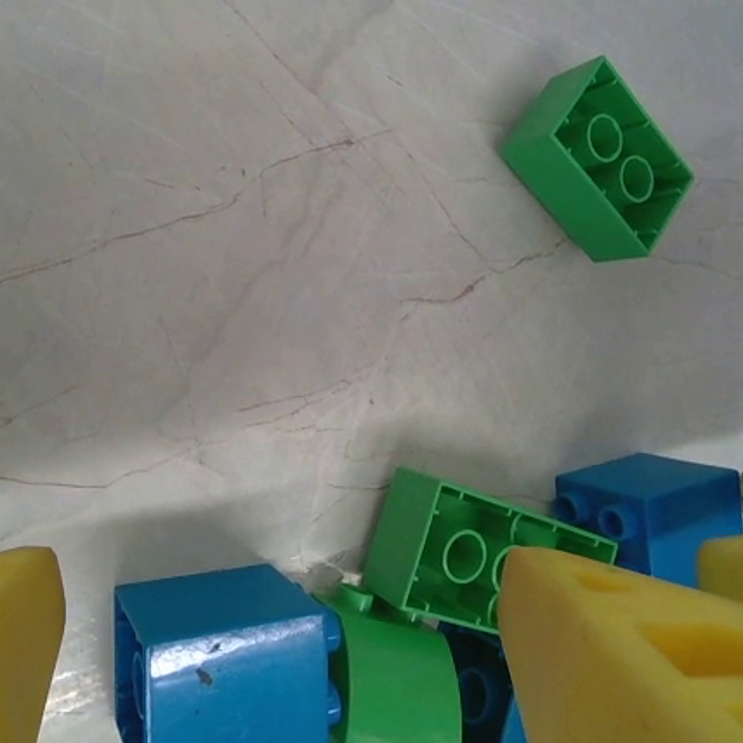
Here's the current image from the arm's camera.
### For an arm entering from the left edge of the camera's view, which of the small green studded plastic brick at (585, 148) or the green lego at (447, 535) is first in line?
the green lego

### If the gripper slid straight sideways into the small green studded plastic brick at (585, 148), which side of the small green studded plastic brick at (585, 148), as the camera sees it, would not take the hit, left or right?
right

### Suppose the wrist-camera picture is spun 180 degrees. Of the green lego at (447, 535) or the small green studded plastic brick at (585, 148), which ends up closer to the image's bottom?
the small green studded plastic brick

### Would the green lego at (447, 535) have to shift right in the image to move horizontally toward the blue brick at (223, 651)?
no

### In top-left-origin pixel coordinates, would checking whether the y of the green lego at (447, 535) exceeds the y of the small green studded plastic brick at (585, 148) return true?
yes

